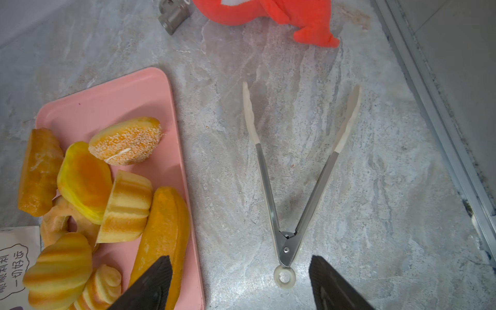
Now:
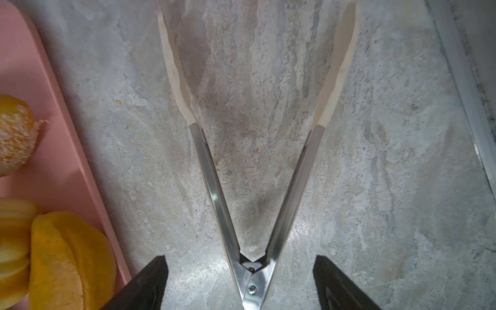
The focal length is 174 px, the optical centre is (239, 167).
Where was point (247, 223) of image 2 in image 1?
[281, 215]
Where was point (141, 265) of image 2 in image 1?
[202, 237]
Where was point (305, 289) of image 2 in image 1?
hidden
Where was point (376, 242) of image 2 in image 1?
[377, 243]
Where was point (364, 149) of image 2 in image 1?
[368, 172]
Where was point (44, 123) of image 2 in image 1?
[163, 135]
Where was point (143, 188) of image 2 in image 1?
[213, 182]
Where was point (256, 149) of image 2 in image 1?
[292, 165]
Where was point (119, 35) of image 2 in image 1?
[215, 90]
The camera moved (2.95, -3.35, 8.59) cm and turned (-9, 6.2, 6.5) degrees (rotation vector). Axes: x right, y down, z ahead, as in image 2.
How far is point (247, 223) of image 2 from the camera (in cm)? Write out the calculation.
Same point in image 1: (281, 215)
Lens distortion: small
Without the rotation = (281, 215) rotated by (9, -6.2, -6.5) degrees = (264, 182)
Shift in y = 182 − 223 = -41 px
Pixels from centre = 182 − 167 = 15 px
Depth = (focal length × move down − pixels from centre × move ahead) / shift = (174 × (-3.35) − 15 × 8.59) / (-41) = (-582.9 − 128.85) / (-41) = -711.75 / (-41) = 17.4 cm
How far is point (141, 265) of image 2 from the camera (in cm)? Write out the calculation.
Same point in image 1: (202, 237)
Lens distortion: small, but non-square pixels can throw off triangulation
Estimated depth ≈ 18.5 cm
